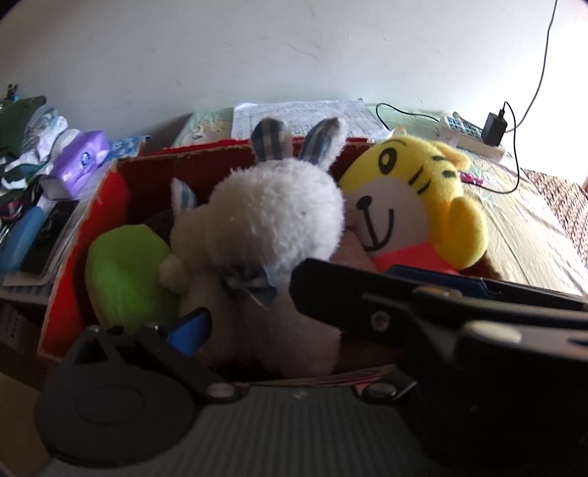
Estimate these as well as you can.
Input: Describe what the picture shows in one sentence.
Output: A black gripper is in front of an open box filled with plush toys on a cluttered surface against a wall.
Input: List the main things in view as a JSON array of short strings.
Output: ["white bunny plush", "yellow plush", "green plush", "red box", "power strip", "black adapter", "purple pack", "black gripper"]
Input: Distance of the red cardboard box at (92, 217) relative to the green plush at (125, 272), in cm? Leave out the unit.
Output: 7.3
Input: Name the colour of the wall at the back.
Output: White
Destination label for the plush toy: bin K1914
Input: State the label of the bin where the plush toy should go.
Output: K1914
